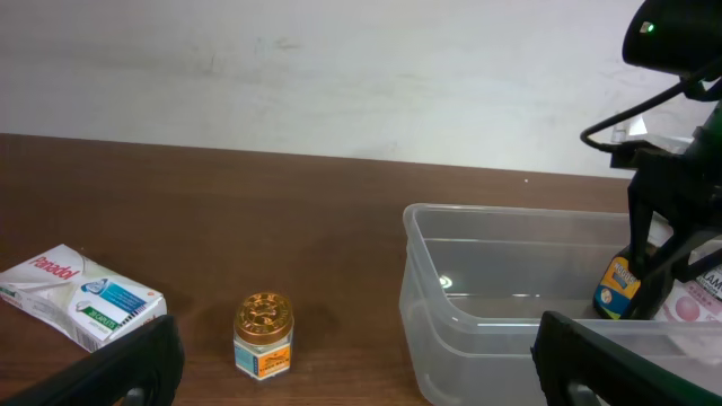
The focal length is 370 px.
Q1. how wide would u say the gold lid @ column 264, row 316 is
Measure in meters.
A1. 0.037m

